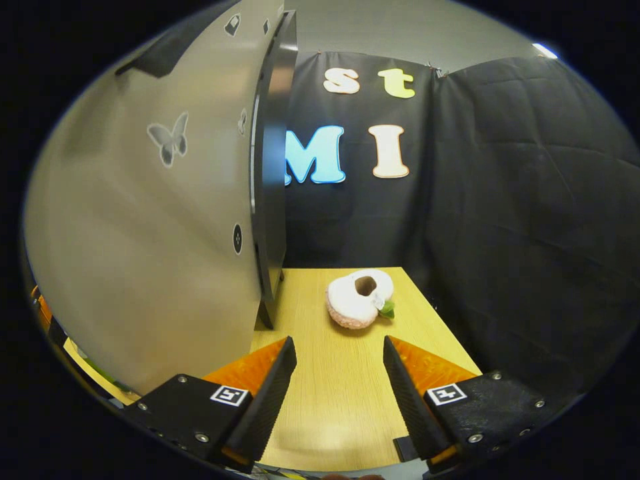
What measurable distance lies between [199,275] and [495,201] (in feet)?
2.890

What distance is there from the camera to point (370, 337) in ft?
1.463

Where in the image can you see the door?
(145, 220)

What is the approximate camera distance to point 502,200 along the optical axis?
0.540 m

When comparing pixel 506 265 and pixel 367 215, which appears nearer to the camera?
pixel 506 265

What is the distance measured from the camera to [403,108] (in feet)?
2.591

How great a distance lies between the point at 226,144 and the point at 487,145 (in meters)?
0.882

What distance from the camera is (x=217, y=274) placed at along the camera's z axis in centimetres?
21.6

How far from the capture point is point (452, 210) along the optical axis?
0.770 metres

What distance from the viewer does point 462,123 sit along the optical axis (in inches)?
24.80

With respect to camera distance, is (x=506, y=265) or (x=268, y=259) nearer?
(x=268, y=259)

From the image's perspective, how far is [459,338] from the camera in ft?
2.332

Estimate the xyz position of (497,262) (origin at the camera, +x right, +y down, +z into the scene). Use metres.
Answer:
(0.655, 0.090, 0.574)

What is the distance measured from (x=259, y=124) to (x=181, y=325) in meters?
0.356

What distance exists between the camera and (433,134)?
0.787 meters

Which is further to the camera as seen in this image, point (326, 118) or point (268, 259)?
point (326, 118)

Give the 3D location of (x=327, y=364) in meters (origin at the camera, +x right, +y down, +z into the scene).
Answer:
(0.010, 0.294, 0.370)

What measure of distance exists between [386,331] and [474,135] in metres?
0.902
